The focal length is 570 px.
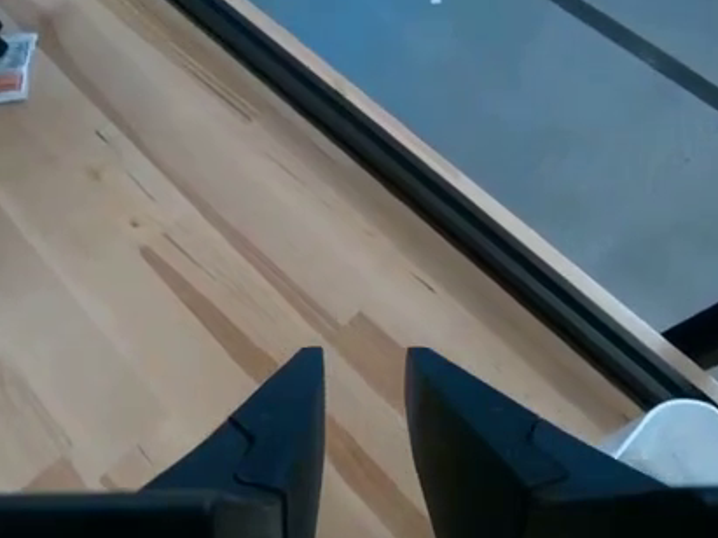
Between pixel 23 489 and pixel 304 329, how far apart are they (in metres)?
0.165

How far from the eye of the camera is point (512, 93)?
157.7 cm

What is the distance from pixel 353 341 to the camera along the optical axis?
318 millimetres

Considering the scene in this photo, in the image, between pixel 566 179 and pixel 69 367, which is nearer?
pixel 69 367

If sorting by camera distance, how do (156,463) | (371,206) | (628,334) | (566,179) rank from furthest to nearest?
(566,179) > (371,206) > (628,334) > (156,463)

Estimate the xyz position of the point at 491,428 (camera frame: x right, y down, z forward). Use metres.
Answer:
(0.016, 0.020, 0.072)

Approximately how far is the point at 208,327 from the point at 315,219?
93mm

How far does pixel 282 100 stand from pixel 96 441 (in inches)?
9.59

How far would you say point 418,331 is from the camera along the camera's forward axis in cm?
32.3

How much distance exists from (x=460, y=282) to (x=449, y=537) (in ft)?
0.864

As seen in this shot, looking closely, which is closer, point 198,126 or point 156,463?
point 156,463

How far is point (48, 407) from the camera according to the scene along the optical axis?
0.287 m

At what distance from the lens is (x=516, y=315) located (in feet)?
1.088

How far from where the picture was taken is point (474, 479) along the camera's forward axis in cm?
7.1

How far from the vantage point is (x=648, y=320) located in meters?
1.323

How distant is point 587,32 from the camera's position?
169.8 cm

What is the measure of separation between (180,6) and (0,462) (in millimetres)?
330

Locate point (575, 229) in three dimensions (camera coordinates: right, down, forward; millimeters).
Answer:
(522, -95, 1408)

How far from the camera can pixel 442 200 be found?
0.345m

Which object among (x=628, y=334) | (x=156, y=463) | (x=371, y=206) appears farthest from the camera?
(x=371, y=206)

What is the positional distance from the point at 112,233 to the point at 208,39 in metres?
0.167

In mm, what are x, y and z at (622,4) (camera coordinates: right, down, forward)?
(795, -802, 1758)
